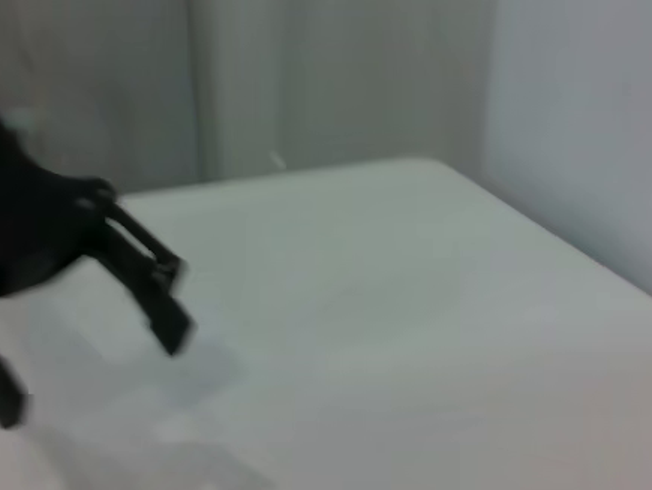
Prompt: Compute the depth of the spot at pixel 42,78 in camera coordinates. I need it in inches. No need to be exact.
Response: approx. 68 inches

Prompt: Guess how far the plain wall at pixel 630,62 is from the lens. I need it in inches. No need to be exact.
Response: approx. 26 inches

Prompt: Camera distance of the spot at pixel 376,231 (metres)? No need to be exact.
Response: approx. 0.71 metres

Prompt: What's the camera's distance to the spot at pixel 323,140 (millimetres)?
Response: approx. 1212 millimetres

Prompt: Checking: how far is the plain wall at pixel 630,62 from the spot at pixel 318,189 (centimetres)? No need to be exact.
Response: approx. 27 centimetres

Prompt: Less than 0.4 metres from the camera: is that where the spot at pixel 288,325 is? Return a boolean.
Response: false

